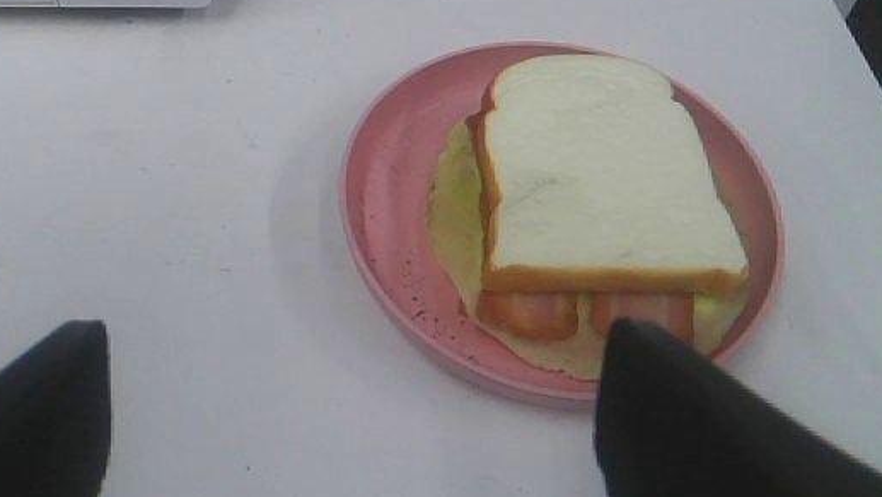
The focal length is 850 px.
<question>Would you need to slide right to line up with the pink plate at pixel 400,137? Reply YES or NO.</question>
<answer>YES</answer>
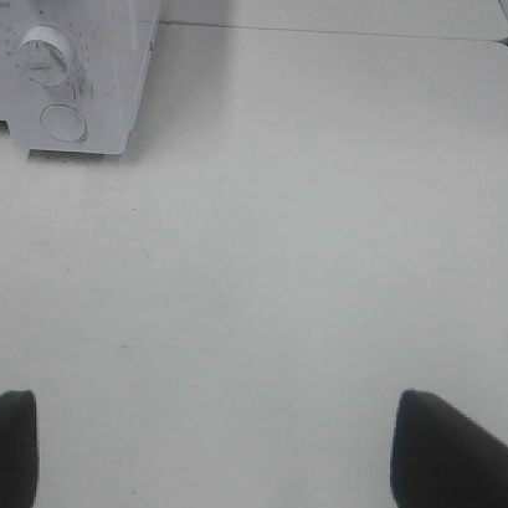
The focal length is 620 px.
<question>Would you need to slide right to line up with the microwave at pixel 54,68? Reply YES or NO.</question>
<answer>NO</answer>
